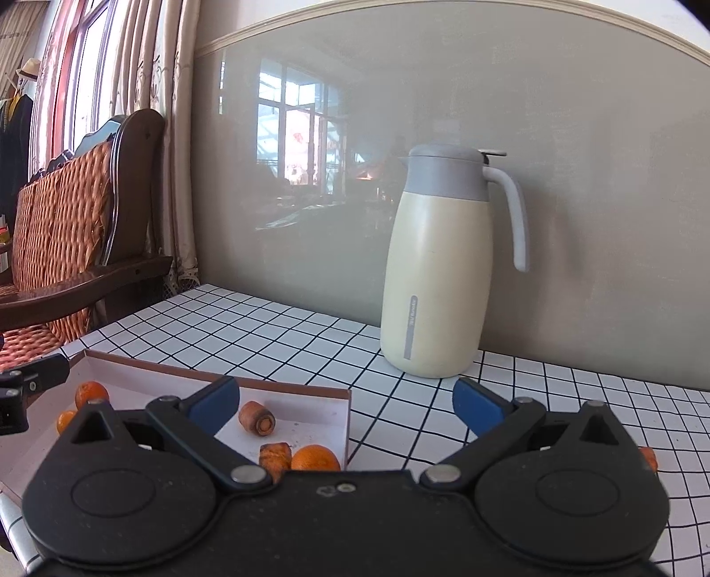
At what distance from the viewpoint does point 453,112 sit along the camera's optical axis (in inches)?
15.82

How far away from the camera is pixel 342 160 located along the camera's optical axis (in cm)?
50.2

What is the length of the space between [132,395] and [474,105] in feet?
1.90

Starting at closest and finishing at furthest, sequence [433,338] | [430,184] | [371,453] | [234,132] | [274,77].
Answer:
[371,453]
[430,184]
[433,338]
[274,77]
[234,132]

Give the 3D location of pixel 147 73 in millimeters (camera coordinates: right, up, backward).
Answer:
(-473, 543, -540)

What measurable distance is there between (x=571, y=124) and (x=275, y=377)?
521 millimetres

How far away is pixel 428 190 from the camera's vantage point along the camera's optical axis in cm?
33.3

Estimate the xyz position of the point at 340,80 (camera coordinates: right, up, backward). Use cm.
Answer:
(-1.1, 36.3, -45.6)

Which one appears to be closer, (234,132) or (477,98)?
(477,98)

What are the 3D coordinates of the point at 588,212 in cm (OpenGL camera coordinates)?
(33.4, 12.4, -35.8)

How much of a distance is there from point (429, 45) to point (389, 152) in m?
0.19

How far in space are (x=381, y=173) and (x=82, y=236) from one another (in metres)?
0.66

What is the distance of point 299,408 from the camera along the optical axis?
0.975 feet

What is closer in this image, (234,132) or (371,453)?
(371,453)

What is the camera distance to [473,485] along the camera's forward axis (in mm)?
55

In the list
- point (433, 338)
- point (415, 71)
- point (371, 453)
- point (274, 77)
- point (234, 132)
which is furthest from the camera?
point (234, 132)

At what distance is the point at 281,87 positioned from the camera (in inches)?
19.83

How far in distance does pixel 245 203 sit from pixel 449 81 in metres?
0.44

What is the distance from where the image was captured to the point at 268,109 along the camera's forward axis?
20.82 inches

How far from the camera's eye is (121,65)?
0.55 m

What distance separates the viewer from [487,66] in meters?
0.35

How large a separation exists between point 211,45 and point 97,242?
49.8cm

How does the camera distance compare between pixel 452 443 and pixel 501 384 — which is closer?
pixel 452 443
